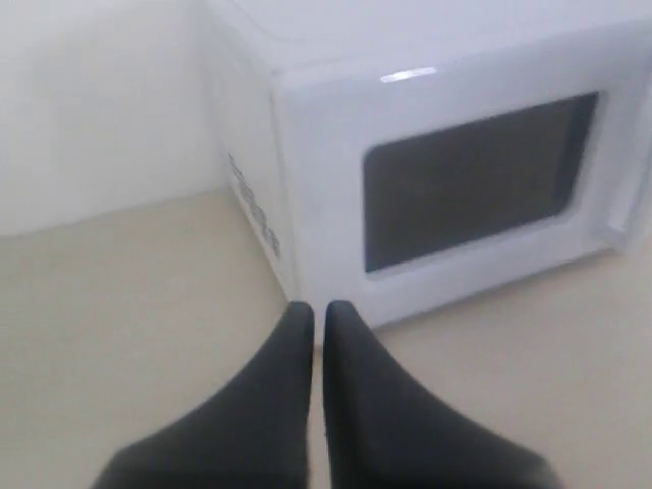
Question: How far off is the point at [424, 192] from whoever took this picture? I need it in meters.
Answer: 0.391 meters

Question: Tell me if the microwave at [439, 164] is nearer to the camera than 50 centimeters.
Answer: yes

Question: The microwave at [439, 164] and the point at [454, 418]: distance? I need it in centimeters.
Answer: 32.7 centimeters

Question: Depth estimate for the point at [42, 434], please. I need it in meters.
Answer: 0.402 meters

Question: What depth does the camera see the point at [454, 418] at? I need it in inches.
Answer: 2.6 inches

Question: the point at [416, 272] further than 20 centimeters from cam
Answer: yes

